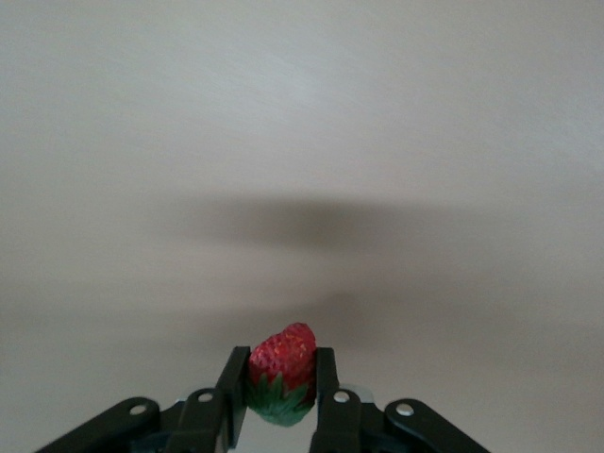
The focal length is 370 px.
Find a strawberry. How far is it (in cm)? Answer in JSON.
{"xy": [283, 363], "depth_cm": 14.0}
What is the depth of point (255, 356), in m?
0.143
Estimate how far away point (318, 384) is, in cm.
12.9
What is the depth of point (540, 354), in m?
0.263
